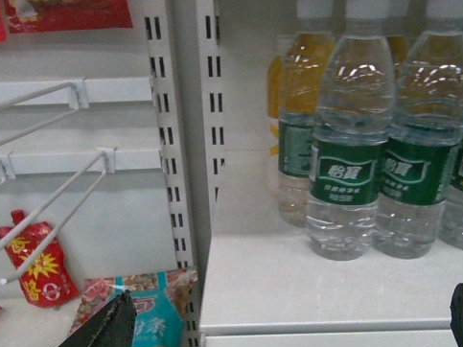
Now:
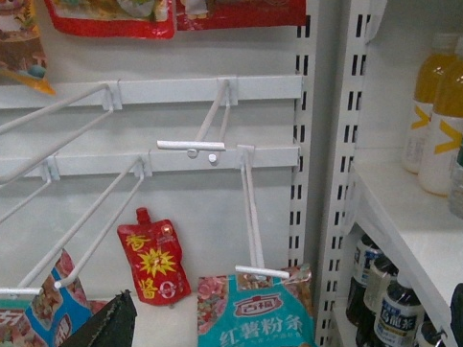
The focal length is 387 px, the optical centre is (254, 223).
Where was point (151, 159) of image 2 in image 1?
[12, 162]
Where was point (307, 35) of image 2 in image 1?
[158, 37]
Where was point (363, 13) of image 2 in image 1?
[210, 15]
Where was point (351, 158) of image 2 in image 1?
[222, 160]
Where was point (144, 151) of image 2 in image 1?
[4, 154]
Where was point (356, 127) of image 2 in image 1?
[222, 128]
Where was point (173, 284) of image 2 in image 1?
[57, 286]
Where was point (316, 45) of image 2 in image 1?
[172, 46]
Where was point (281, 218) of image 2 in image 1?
[162, 220]
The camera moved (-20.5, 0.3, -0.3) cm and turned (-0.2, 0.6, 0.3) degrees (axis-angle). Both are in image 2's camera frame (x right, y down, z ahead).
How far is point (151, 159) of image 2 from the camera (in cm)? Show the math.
Match in image 1: (12, 162)
Lens distortion: small
Corrected for the turn = (12, 162) rotated by (0.2, -0.6, -0.3) degrees = (6, 161)
Disparity in x = 6 - 151 = -145 px
Pixels from centre = 6 - 254 = -248 px
Depth = (focal length · move right - pixels from centre · move ahead) / disparity = (387 · (-20.5) - (-248) · (-0.3)) / (-145) = (-7933.5 - 74.4) / (-145) = -8007.9 / (-145) = 55.2 cm
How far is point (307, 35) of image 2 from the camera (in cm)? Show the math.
Match in image 1: (158, 37)
Lens distortion: small
Corrected for the turn = (158, 37) rotated by (0.2, -0.6, -0.3) degrees = (153, 35)
Disparity in x = 153 - 307 = -154 px
Pixels from centre = 153 - 254 = -101 px
Depth = (focal length · move right - pixels from centre · move ahead) / disparity = (387 · (-20.5) - (-101) · (-0.3)) / (-154) = (-7933.5 - 30.3) / (-154) = -7963.8 / (-154) = 51.7 cm
